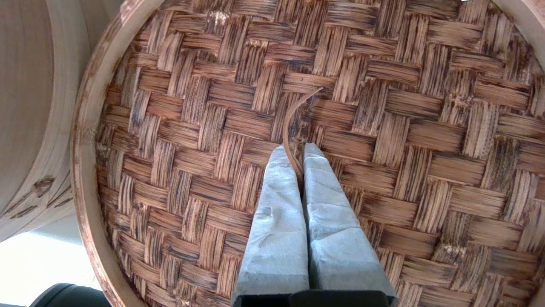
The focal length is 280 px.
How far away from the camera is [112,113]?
0.18 meters

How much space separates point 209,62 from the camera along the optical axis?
0.16 metres

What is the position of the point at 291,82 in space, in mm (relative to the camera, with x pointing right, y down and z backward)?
(10, -41, -157)

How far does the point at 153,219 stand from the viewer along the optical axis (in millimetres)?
180

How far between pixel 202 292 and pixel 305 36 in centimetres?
17.3

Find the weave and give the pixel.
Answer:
(382, 107)

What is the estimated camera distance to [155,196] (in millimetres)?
178

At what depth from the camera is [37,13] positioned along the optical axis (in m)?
0.14

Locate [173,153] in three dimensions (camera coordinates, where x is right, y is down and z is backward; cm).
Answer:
(-6.4, 0.0, -17.3)

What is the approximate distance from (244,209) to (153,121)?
0.266 feet

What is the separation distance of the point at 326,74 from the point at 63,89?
0.520ft

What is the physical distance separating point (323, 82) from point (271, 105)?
0.106ft

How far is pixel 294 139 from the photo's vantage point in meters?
0.15

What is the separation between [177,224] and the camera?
178 mm

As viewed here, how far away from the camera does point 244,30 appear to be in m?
0.16
